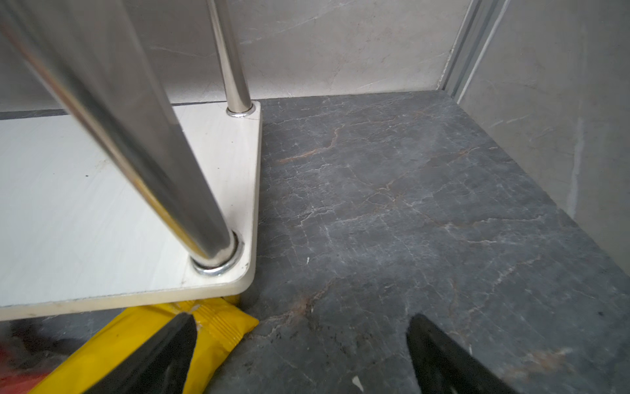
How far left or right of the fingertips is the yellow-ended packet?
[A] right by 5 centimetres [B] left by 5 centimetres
[B] left by 5 centimetres
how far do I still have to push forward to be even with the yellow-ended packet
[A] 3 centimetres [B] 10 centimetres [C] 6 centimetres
[A] 3 centimetres
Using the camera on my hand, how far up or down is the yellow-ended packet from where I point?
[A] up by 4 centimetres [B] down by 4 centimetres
[B] down by 4 centimetres
